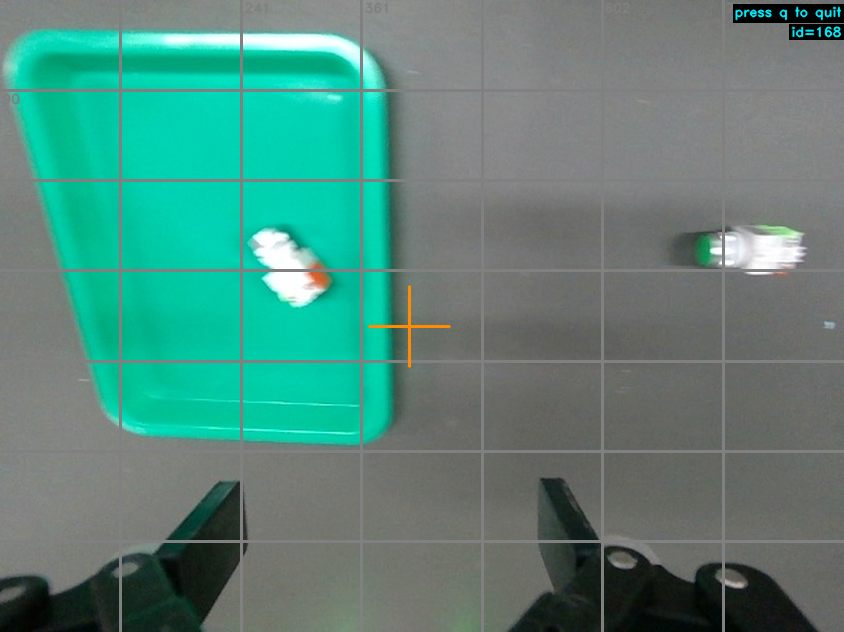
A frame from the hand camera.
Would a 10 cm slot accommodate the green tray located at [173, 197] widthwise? No.
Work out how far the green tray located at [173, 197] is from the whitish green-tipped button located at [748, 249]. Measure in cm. 44.8 cm.
